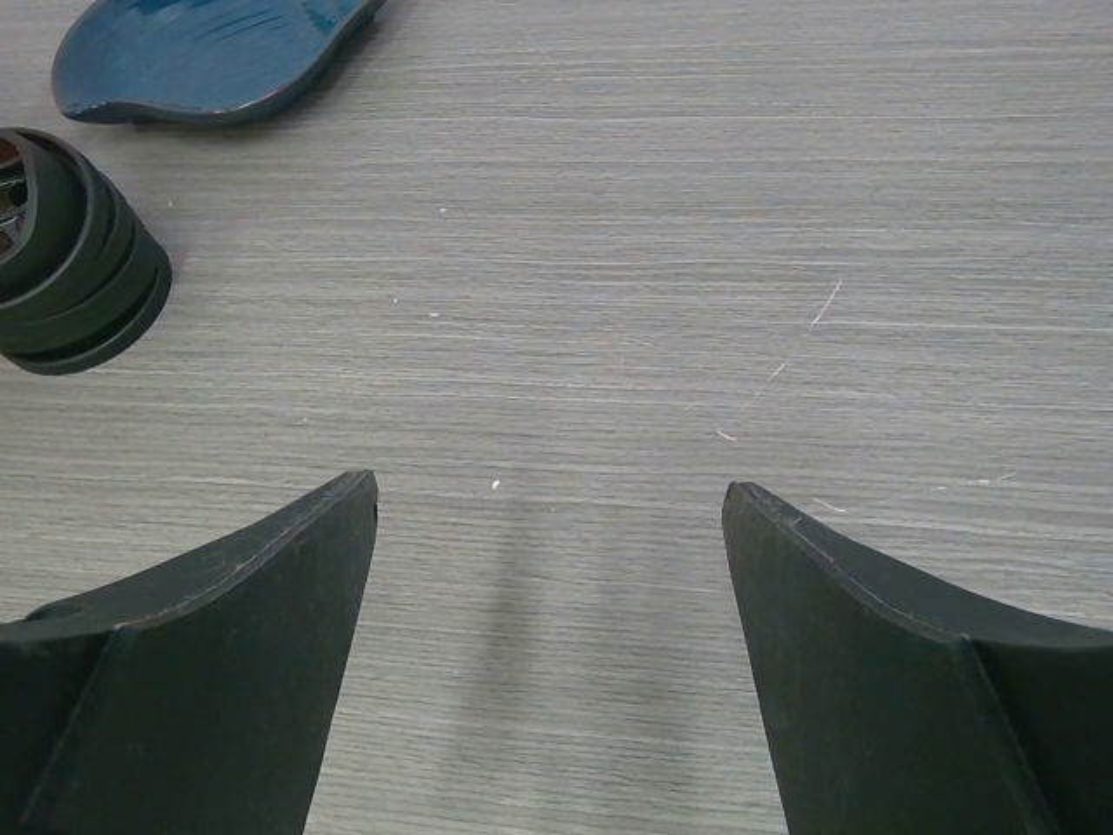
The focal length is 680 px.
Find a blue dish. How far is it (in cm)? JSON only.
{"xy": [195, 61], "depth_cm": 40.0}
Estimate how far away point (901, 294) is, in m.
0.300
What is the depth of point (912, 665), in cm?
7.2
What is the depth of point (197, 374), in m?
0.316
